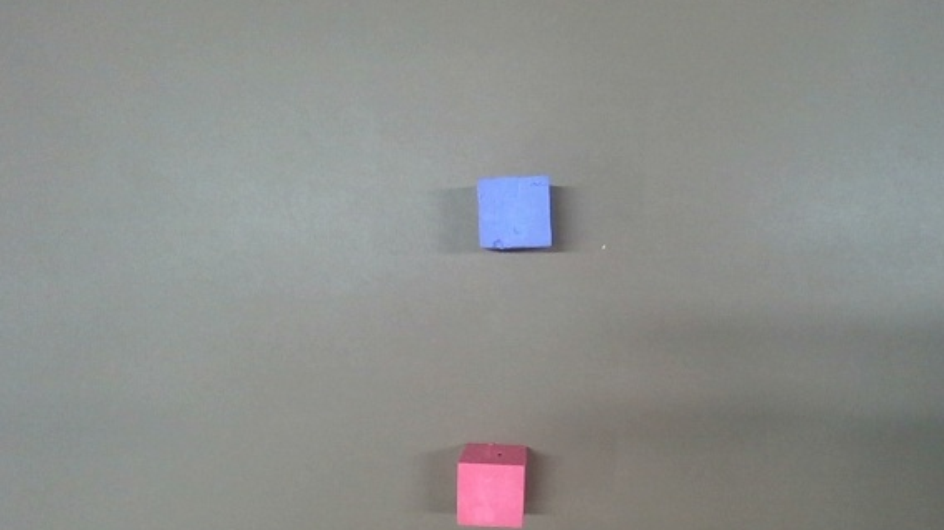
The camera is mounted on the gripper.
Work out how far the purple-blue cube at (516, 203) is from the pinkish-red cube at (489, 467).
Around 233 mm.
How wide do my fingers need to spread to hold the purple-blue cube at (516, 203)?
Around 61 mm.
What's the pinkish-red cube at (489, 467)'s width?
Around 60 mm.
